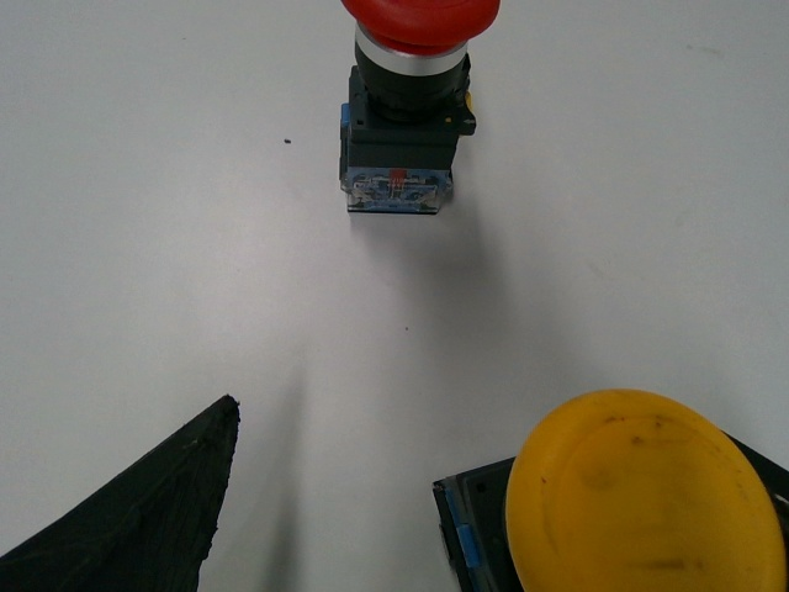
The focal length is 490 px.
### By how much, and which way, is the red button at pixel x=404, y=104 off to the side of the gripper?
0.6 cm left

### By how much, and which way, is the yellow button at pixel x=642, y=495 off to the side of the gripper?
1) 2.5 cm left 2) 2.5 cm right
2)

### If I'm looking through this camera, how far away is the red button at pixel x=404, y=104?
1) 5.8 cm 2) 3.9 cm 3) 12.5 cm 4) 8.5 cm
3)

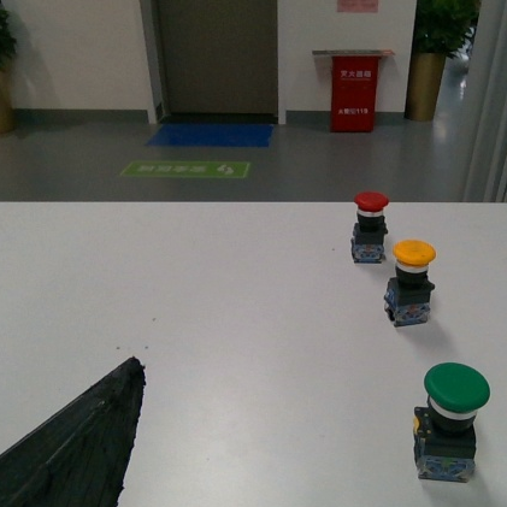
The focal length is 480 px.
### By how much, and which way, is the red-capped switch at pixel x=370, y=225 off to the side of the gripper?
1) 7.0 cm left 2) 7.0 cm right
2)

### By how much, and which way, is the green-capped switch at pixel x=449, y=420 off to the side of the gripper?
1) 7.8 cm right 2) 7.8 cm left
1)

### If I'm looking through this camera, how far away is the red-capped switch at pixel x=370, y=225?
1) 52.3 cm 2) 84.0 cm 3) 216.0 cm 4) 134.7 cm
1)

